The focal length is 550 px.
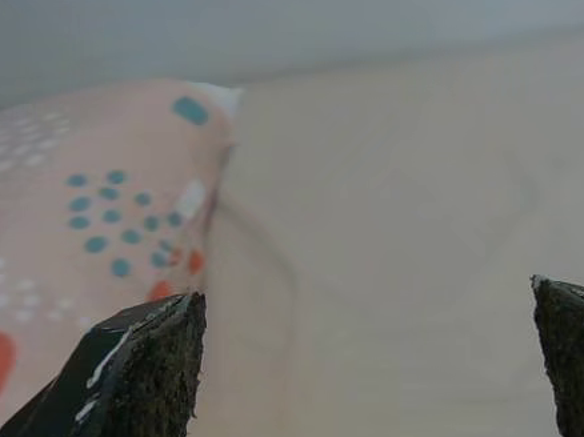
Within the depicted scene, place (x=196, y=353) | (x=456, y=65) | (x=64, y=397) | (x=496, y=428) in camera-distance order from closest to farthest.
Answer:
(x=64, y=397), (x=196, y=353), (x=496, y=428), (x=456, y=65)

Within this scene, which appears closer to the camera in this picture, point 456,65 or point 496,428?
point 496,428

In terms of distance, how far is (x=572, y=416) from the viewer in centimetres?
8.7

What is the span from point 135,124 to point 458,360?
36.0cm

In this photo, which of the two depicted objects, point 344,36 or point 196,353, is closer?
point 196,353

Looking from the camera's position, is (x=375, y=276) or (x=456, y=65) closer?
(x=375, y=276)

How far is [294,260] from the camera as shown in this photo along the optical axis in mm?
547

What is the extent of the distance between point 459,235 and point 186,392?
480 millimetres

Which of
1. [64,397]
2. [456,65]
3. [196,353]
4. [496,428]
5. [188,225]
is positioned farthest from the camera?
[456,65]

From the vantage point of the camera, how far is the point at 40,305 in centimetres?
34.3

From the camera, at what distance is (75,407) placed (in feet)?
0.21

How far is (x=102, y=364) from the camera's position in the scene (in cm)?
7.1

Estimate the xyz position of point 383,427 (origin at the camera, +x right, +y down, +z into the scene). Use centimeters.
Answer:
(6.9, 15.8, 39.6)

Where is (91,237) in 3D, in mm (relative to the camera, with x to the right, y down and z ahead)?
(-144, 14, 395)

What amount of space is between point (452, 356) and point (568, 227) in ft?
0.66

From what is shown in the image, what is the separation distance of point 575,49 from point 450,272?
1.702 ft

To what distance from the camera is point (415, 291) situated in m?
0.49

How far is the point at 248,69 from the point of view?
2.900ft

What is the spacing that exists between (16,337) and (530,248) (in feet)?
1.43

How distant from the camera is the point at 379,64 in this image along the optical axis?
2.831 ft

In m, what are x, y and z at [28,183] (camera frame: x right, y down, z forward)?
(-0.200, -0.026, 0.421)

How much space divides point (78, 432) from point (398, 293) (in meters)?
0.45

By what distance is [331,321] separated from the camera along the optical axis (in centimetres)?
48.0
